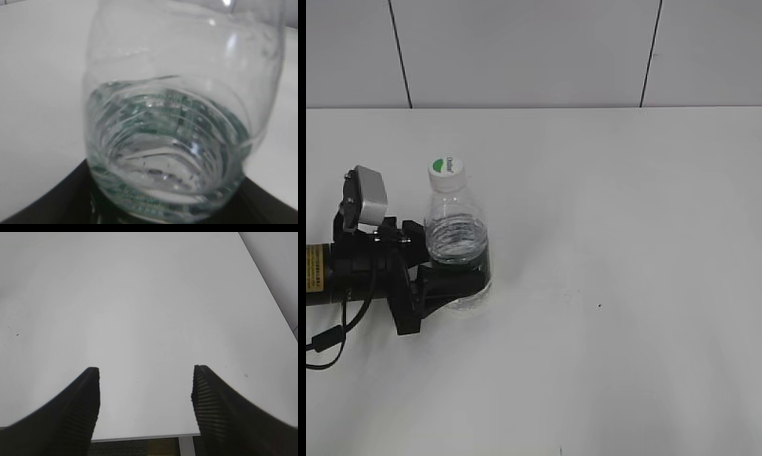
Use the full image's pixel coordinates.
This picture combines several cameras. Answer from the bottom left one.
Query: Relative to the gripper, where exactly is the white leg at pixel (186,446): left/right, above/below, ahead/behind?
[A] 0.069 m left, 0.267 m up, 0.181 m forward
[B] 0.069 m right, 0.267 m down, 0.181 m forward
[C] 0.069 m left, 0.267 m down, 0.181 m forward
[D] 0.069 m right, 0.267 m up, 0.181 m forward
Result: [B]
